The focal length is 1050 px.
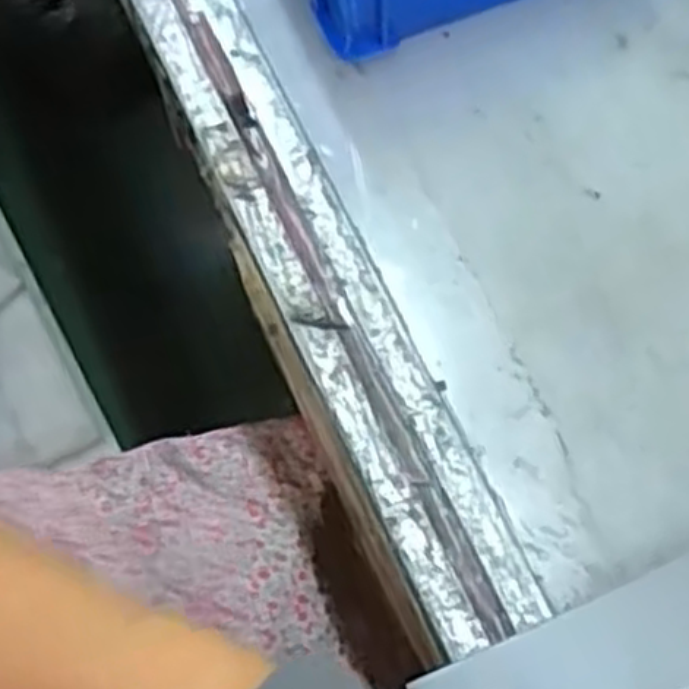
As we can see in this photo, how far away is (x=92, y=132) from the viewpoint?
1.32 m

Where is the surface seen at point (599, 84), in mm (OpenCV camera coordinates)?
(109, -111, 445)

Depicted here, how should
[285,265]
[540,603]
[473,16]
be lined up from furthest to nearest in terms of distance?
[473,16] > [285,265] > [540,603]

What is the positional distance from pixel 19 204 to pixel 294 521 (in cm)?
98.6

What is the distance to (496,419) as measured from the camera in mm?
387

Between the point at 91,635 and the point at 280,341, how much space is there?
0.557ft

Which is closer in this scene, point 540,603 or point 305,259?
point 540,603

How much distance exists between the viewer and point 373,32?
44.8 cm

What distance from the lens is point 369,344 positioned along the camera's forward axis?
0.40 meters

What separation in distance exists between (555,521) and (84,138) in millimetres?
1077

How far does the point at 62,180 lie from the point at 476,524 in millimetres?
1107

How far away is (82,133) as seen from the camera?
1325 mm

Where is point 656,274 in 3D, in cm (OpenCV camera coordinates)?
(12.3, -2.8, 40.7)

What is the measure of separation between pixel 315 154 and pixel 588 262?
0.394 feet

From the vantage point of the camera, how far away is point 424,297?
16.21 inches

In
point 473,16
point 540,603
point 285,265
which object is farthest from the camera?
point 473,16

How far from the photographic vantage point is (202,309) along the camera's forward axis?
148.8 centimetres

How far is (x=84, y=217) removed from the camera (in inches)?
55.59

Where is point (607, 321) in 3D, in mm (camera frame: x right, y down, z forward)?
(102, -9, 399)

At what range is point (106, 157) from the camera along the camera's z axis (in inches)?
53.20

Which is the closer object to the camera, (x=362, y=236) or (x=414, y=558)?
(x=414, y=558)

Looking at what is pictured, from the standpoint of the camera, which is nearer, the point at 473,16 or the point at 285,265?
the point at 285,265

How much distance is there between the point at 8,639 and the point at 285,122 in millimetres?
248
